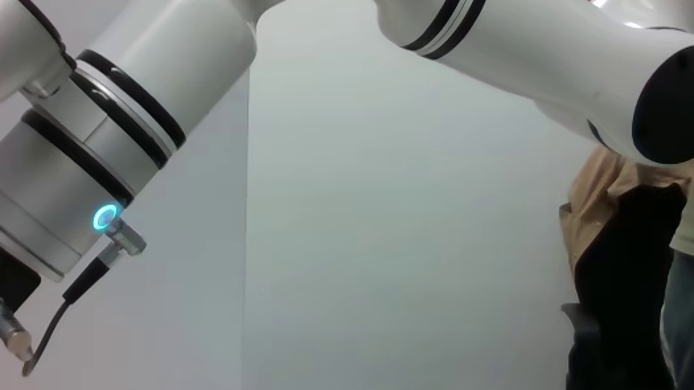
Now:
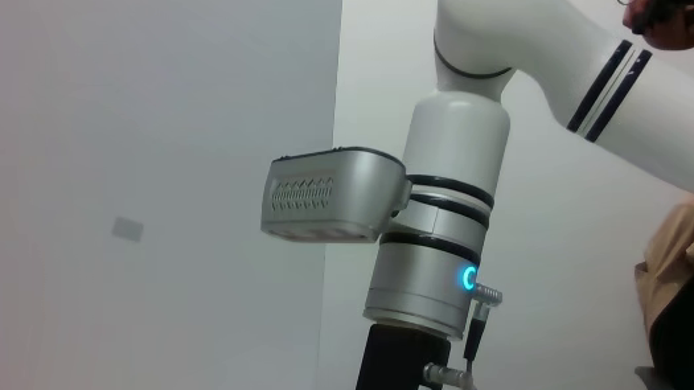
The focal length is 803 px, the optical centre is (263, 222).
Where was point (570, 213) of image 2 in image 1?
[497, 159]
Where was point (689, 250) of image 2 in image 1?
[610, 189]
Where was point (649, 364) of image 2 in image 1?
[575, 300]
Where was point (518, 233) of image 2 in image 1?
[448, 180]
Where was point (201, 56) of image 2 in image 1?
[111, 9]
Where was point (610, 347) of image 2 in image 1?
[537, 286]
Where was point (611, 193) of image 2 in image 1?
[535, 138]
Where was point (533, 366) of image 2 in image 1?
[466, 309]
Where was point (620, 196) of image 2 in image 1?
[544, 140]
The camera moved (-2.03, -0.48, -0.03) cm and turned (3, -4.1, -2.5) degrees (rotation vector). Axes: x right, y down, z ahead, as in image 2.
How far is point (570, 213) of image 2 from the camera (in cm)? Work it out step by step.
Match in image 1: (497, 159)
Lens distortion: small
With the camera's turn undone = (497, 159) rotated by (-3, 4.1, 2.5) degrees = (562, 212)
Shift in x = 562 - 570 = -8 px, too small to triangulate
Depth by eye ~ 254.2 cm
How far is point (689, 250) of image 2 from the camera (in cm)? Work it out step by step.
Match in image 1: (610, 189)
Lens distortion: small
With the camera's turn undone = (610, 189) rotated by (-3, 4.1, 2.5) degrees = (681, 248)
Shift in x = 681 - 689 = -8 px, too small to triangulate
Depth by eye ~ 238.8 cm
